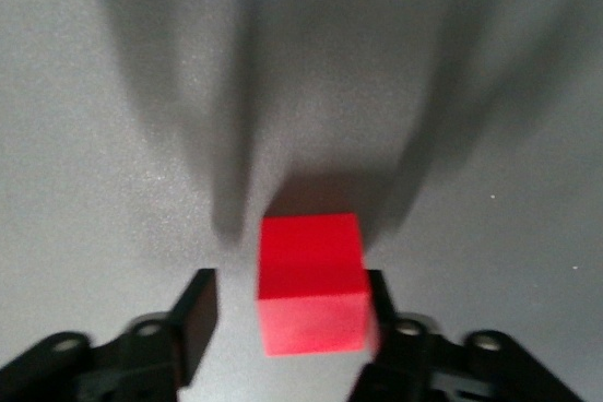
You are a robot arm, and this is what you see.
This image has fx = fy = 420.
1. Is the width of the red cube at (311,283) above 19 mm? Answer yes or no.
Yes
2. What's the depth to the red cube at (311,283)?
That's 5.2 in.
